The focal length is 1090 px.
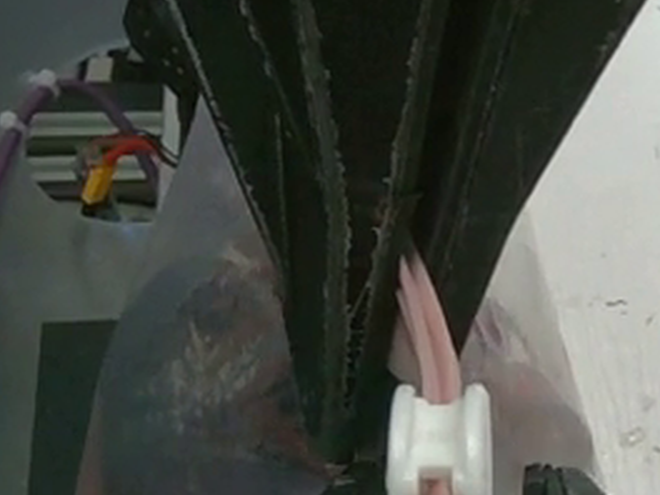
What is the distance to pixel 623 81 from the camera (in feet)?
1.714

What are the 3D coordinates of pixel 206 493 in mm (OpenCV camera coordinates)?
(-23, 47, 209)

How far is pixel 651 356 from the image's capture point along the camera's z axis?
0.454m

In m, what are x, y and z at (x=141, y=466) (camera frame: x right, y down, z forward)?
(-0.038, 0.045, 0.225)

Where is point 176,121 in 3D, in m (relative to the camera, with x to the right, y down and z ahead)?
(-0.067, -0.056, 0.510)

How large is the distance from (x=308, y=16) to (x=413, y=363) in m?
0.042

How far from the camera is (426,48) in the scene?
0.367 ft

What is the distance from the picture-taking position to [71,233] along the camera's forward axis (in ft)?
1.635

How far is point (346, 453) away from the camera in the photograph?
14.6 cm

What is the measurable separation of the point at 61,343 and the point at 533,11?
0.385 m

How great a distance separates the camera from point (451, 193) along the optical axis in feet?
0.404

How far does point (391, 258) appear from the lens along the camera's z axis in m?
0.125

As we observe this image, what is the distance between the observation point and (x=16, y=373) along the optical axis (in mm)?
468

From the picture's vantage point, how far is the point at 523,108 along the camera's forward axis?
12.0 centimetres
